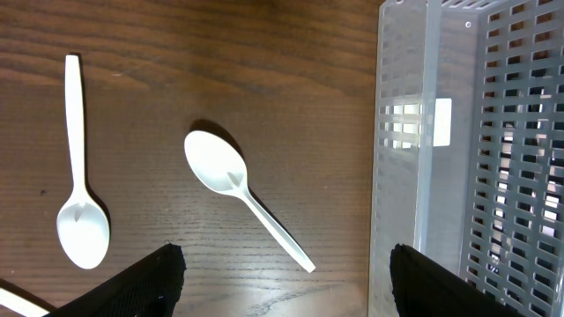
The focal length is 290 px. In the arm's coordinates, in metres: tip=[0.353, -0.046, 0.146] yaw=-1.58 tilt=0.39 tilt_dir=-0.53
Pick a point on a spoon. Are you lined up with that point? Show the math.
Spoon: pixel (216, 162)
Where the gripper would land: (246, 177)
Error right in the image ≈ -0.025 m
Error up in the image ≈ 0.013 m
Image right, in the arm's axes = (cos(yaw), sin(yaw)) = (cos(-1.58), sin(-1.58)) = (-0.009, -1.000)
Image up, in the arm's axes = (-sin(yaw), cos(yaw)) = (1.000, -0.009)
Move = error right × image right + error up × image up = -0.025 × (-0.009, -1.000) + 0.013 × (1.000, -0.009) = (0.013, 0.025) m
Target = tip + move = (0.353, -0.046) + (0.013, 0.025) = (0.366, -0.021) m
Length of the move = √(0.013² + 0.025²) = 0.028 m
Lined up (within 0.02 m)? 0.028 ≥ 0.02, so no
